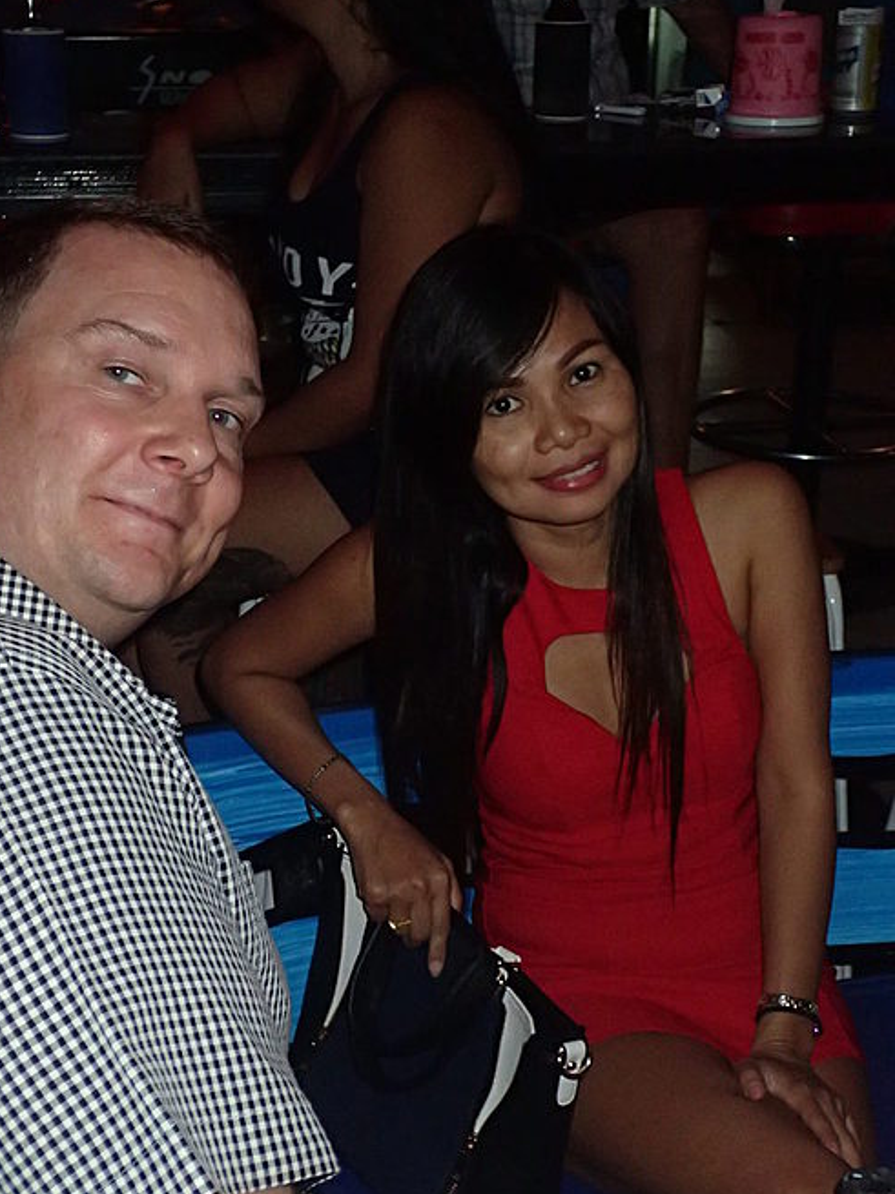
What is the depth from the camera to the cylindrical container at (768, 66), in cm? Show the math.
Opposite edges: (774, 13), (774, 134)
Real size across the view ≈ 15.9 cm
Size in the image = 134 − 13 = 121 px
Focal length ≈ 1810 px
Distance = focal length × real size ÷ size in the image = 1810 × 15.9 ÷ 121 = 237.8 cm
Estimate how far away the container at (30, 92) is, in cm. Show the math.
Opposite edges: (32, 27), (37, 143)
Real size across the view ≈ 15.3 cm
Size in the image = √((37 − 32)² + (143 − 27)²) = 116 px
Distance = focal length × real size ÷ size in the image = 1810 × 15.3 ÷ 116 = 238.7 cm
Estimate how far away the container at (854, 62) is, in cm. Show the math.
Opposite edges: (862, 8), (852, 116)
Real size across the view ≈ 16.0 cm
Size in the image = √((862 − 852)² + (116 − 8)²) = 108 px
Distance = focal length × real size ÷ size in the image = 1810 × 16.0 ÷ 108 = 268.1 cm
